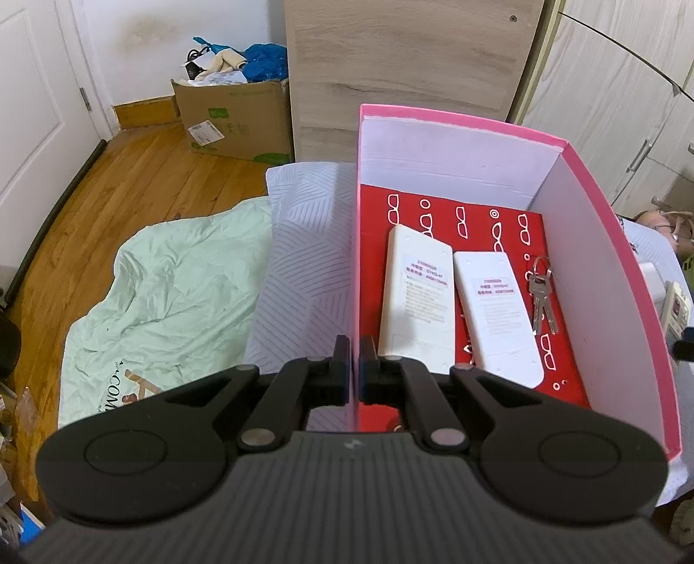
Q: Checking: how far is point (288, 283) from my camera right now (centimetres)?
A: It's roughly 26.9 cm from the lens.
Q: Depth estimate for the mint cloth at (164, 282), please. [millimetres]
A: Roughly 617 mm from the viewpoint.
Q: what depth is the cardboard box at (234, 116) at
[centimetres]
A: About 73.8 cm from the camera.
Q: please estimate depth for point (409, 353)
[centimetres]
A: I'd say 19.8 cm.
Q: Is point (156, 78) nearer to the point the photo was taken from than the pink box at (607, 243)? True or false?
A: false
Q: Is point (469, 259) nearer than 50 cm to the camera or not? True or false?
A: true
